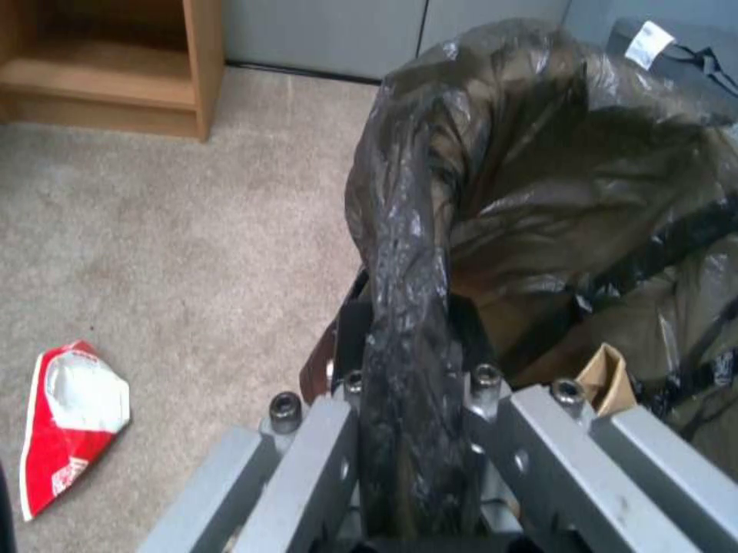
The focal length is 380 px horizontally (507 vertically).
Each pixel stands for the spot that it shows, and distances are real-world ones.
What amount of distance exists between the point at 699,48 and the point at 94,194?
1232mm

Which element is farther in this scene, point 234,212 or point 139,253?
point 234,212

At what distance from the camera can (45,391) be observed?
46.0cm

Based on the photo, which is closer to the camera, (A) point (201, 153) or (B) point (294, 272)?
(B) point (294, 272)

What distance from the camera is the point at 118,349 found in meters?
0.577

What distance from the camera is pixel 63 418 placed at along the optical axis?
1.531 ft

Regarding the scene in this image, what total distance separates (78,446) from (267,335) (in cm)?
27.1

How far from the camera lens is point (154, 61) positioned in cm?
93.4

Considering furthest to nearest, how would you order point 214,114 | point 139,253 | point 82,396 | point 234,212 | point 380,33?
1. point 380,33
2. point 214,114
3. point 234,212
4. point 139,253
5. point 82,396

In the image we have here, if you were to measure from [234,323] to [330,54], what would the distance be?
31.54 inches

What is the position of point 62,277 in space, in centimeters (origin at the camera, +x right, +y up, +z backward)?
(-51.9, 0.4, -62.8)

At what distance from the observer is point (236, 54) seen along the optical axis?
1.141 m

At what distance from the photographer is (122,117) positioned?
862 millimetres

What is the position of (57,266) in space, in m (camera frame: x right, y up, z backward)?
(-0.536, 0.018, -0.637)

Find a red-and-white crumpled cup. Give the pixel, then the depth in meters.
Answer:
(70, 422), 0.468 meters

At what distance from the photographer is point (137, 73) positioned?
0.890m

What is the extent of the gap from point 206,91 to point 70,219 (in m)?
0.366

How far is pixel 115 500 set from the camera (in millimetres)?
472
